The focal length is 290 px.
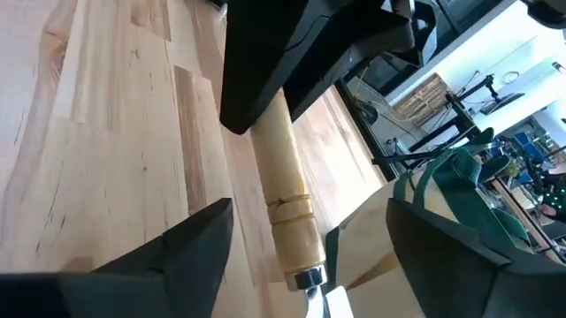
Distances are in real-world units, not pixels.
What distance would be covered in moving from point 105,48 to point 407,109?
5.212 meters

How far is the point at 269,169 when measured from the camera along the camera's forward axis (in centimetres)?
10.2

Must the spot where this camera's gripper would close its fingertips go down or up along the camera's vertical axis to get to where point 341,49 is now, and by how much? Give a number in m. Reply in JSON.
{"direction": "up", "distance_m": 0.070}

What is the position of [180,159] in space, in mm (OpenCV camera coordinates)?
(-86, 1, 228)

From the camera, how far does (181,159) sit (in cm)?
22.9

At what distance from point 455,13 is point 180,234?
523.9 centimetres

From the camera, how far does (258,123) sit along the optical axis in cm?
10.9

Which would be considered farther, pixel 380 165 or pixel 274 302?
pixel 380 165

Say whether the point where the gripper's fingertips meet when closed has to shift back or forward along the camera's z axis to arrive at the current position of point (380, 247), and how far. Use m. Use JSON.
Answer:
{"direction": "forward", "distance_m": 0.095}

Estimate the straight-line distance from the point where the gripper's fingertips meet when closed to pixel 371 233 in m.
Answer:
0.127

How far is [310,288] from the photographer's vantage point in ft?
0.316

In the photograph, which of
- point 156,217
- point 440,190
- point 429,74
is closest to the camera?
point 156,217

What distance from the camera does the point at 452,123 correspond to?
337.0 centimetres

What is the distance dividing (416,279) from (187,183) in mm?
177

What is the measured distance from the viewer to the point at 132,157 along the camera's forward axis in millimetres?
199

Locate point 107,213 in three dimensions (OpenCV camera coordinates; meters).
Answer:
(-0.106, 0.032, 0.166)

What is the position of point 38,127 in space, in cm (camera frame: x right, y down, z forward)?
(-14.9, -1.8, 16.8)

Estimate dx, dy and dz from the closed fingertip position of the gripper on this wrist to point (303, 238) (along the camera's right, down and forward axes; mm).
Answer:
(-5, 9, -12)

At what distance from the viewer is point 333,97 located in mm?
611

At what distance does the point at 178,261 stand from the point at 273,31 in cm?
7.5

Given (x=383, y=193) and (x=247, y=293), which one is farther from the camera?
(x=383, y=193)

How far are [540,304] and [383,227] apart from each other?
0.165 metres

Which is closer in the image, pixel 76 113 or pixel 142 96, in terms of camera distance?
pixel 76 113

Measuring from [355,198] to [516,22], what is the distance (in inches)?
194.35

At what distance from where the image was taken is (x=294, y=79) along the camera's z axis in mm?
133

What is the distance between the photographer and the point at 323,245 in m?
0.289

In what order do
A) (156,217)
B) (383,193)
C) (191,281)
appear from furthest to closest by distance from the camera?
1. (383,193)
2. (156,217)
3. (191,281)
